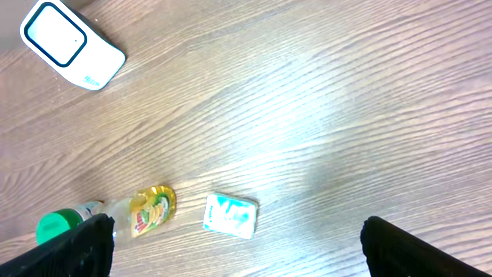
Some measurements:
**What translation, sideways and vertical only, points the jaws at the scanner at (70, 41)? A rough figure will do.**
Shift it 277 mm left and 46 mm up.

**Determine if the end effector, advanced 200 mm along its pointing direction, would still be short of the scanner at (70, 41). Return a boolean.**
True

